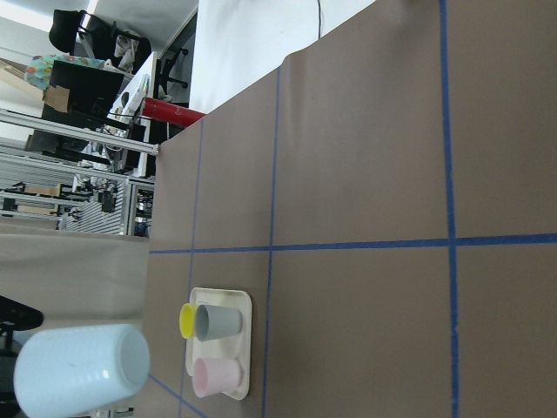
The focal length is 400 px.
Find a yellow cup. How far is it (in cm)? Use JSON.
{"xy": [188, 311], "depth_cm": 92.3}
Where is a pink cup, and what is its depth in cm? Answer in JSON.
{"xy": [215, 374], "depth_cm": 79.8}
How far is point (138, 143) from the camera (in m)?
1.46
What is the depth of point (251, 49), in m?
1.22
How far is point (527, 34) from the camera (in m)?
0.45
